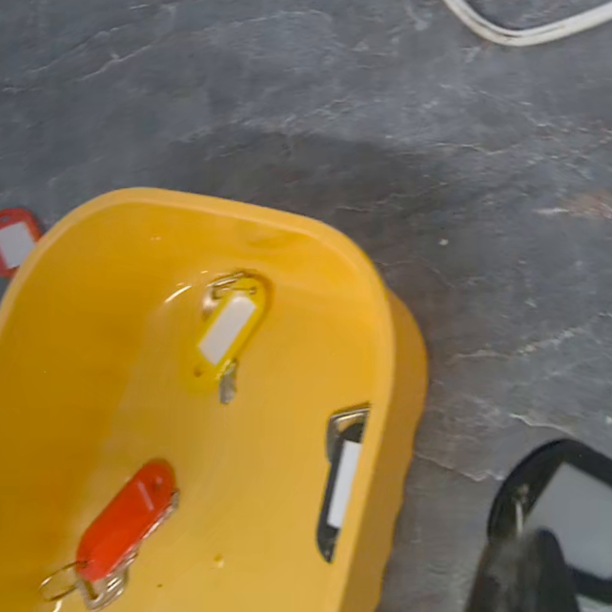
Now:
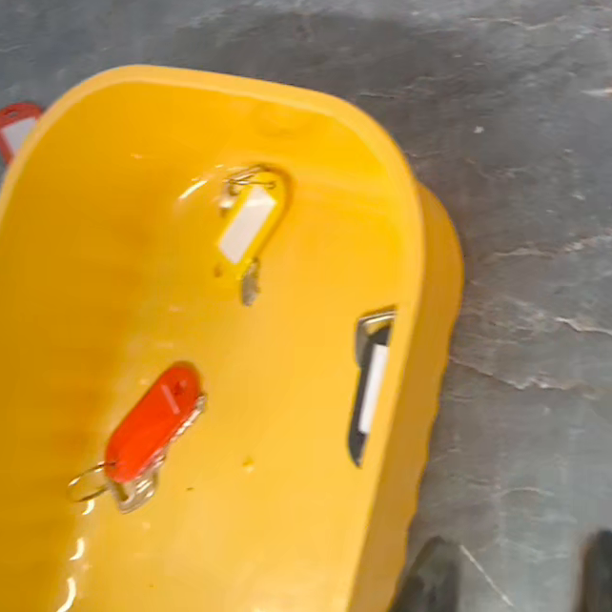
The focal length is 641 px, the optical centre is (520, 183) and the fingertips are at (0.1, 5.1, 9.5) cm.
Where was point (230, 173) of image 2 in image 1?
[213, 278]
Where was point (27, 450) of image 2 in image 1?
[6, 554]
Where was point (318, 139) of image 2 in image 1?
[298, 250]
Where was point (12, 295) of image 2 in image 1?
[5, 402]
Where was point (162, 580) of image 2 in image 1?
out of view
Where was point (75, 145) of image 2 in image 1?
[74, 259]
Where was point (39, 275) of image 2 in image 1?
[29, 377]
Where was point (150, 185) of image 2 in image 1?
[138, 291]
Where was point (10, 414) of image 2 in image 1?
out of view
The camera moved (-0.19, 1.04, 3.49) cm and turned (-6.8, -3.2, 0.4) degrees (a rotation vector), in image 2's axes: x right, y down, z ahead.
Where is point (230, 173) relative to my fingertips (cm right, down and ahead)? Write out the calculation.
Same point in image 1: (213, 278)
Lens distortion: small
Without the rotation = (213, 278) rotated by (6.8, 3.2, -0.4) degrees = (259, 202)
Shift in x = 259 - 230 = 29 px
Pixels from centre = 259 - 520 = -261 px
Depth = (focal length · move right - pixels from centre · move ahead) / shift = (641 · (-0.19) - (-261) · 3.49) / 29 = (-121.79 - (-910.89)) / 29 = 789.1 / 29 = 27.2 cm
Right of the camera = (x - centre x) · depth / focal length = (230 - 520) · 27.2 / 641 = -12.3 cm
Down from the camera = (y - centre y) · depth / focal length = (173 - 183) · 27.2 / 641 = -0.4 cm
Offset = (right, down, depth) - fingertips = (-12.3, -0.4, 27.2) - (0.1, 5.1, 9.5) = (-12.4, -5.5, 17.7) cm
Between the fingers? no
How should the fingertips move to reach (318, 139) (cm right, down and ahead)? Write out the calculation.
Same point in image 1: (298, 250)
Lens distortion: small, but non-square pixels can throw off triangulation
Depth by eye ≈ 23.2 cm
Right of the camera = (x - centre x) · depth / focal length = (318 - 520) · 23.2 / 641 = -7.3 cm
Down from the camera = (y - centre y) · depth / focal length = (139 - 183) · 23.2 / 641 = -1.6 cm
Offset = (right, down, depth) - fingertips = (-7.3, -1.6, 23.2) - (0.1, 5.1, 9.5) = (-7.4, -6.7, 13.7) cm
Between the fingers? no
